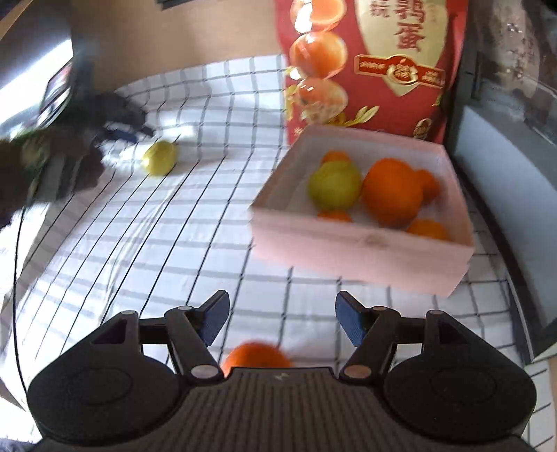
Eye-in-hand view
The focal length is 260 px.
(1) Which is farther out, the pink box or the green fruit at <335, 185>?
Solution: The green fruit is more distant.
(2) Estimate the green fruit at <335, 185>'s real width, not how big it looks in the image. A rough figure will do.
Solution: 59 millimeters or so.
